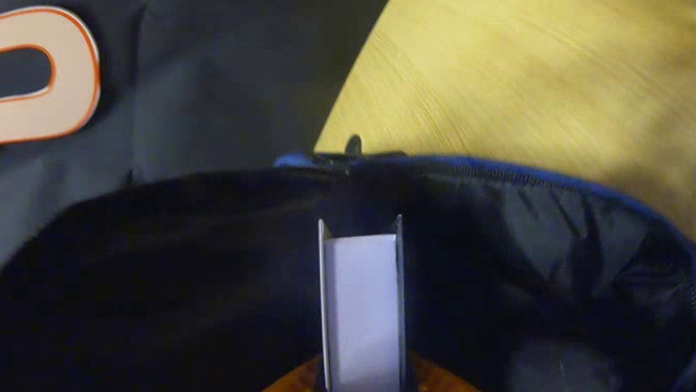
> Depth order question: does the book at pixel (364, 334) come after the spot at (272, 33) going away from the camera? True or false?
false
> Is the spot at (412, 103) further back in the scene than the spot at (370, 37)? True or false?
false
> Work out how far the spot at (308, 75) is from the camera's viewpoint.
About 49 cm from the camera.
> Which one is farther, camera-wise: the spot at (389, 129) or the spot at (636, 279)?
The spot at (389, 129) is more distant.
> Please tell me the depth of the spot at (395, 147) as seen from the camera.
I'd say 38 cm.
